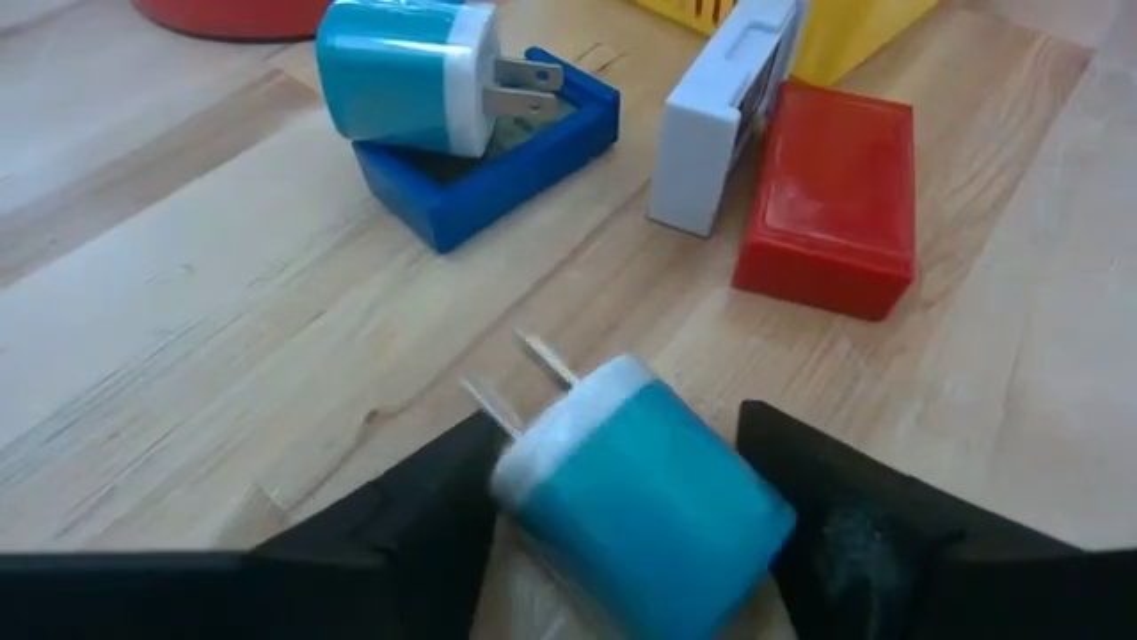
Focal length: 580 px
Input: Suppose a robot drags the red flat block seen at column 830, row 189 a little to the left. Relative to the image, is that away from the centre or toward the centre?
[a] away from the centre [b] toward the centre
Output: b
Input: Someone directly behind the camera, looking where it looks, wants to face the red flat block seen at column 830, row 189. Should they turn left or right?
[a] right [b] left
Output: a
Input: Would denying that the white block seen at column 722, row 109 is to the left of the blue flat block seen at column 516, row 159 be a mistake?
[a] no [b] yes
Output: a
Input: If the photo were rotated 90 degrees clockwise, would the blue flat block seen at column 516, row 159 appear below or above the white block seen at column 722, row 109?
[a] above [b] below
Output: a
